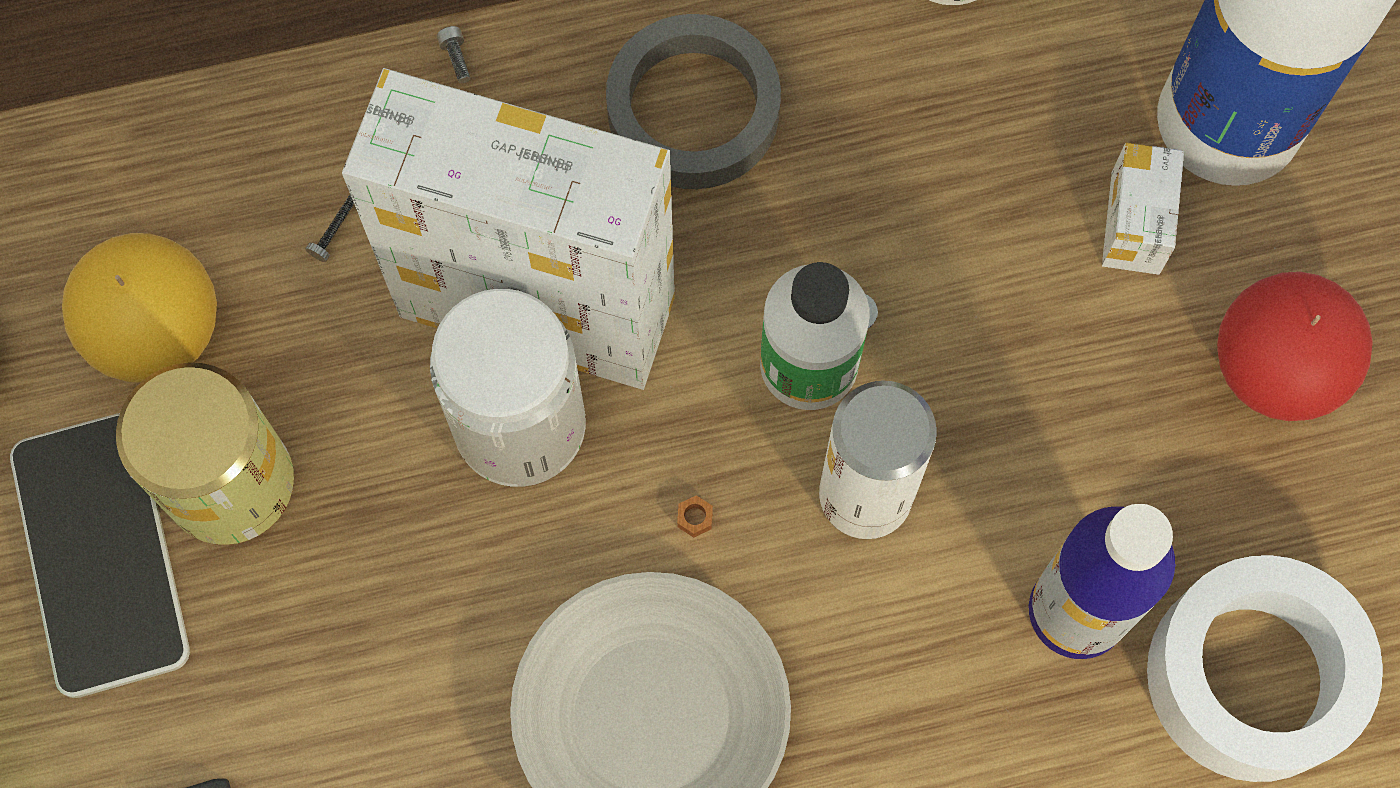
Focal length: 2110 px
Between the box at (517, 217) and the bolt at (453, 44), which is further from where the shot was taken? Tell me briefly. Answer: The farther one is the bolt.
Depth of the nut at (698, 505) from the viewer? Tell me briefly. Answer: About 46.9 inches.
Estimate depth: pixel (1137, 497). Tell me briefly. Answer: That's 47.2 inches.
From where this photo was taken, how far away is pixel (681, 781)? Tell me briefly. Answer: Looks like 45.2 inches.
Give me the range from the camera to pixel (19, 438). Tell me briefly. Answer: Maybe 47.7 inches.
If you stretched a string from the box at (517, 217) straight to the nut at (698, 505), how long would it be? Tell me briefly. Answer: They're about 9.4 inches apart.
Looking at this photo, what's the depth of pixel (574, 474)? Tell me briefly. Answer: I'd say 47.4 inches.
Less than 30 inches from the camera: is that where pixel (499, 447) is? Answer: no
